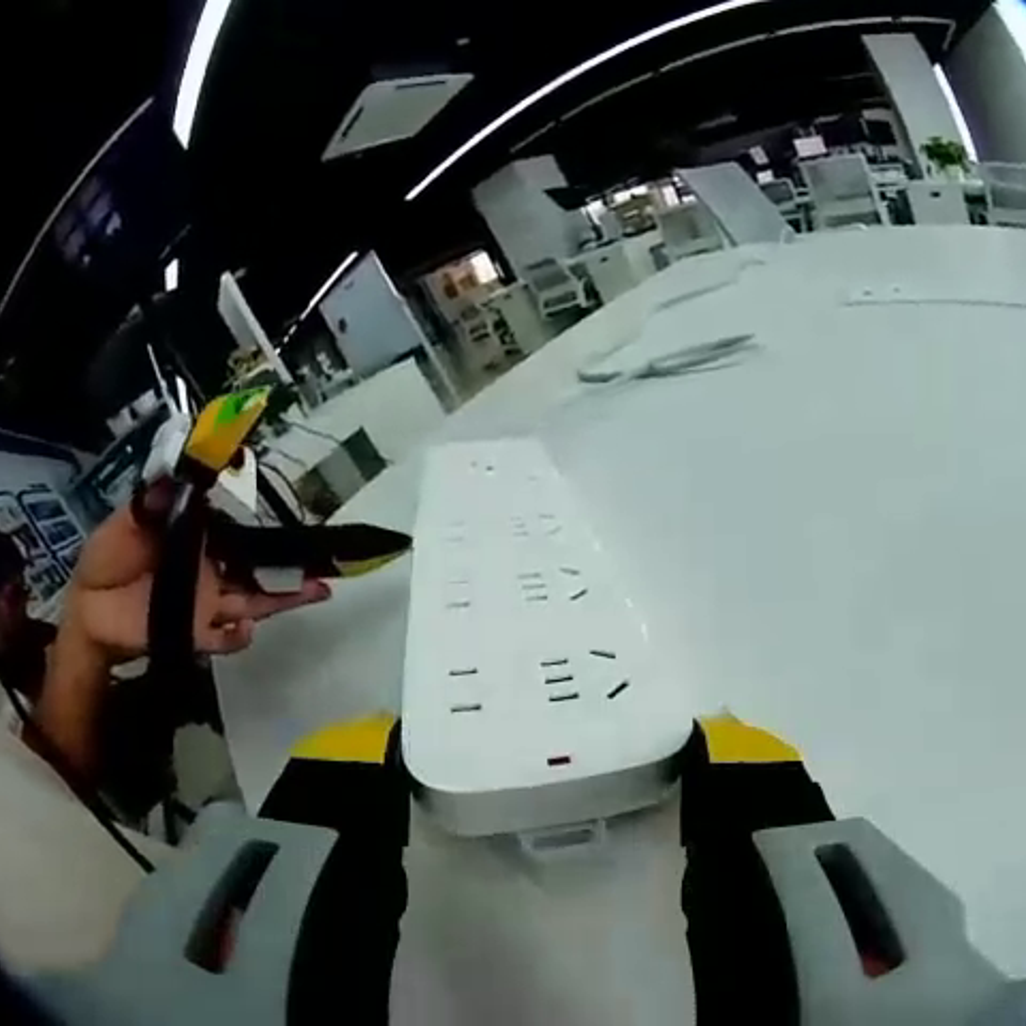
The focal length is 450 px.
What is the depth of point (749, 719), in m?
0.115
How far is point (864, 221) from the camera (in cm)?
170.4
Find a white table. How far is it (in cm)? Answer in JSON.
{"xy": [933, 492], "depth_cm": 13.7}
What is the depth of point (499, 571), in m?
0.157
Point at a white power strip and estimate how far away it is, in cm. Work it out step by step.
Pixel: (543, 620)
Edges: (407, 638), (650, 638)
Size in the image = 650 − 407 = 243 px
Physical size ≈ 7.0 cm
Depth = focal length × physical size / size in the image = 450 × 7.0 / 243 = 13.0 cm
